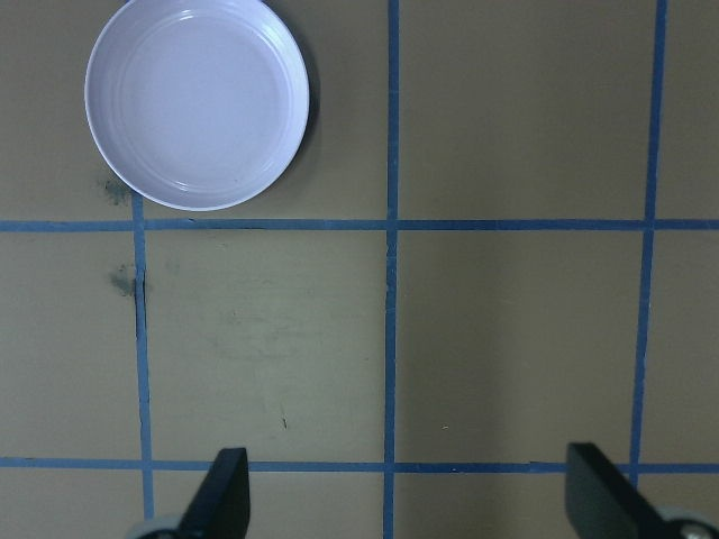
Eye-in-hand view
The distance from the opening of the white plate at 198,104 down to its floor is 0.023 m.
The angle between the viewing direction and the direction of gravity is 6°.
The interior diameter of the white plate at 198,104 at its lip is 0.189 m.
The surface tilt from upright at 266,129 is 86°.
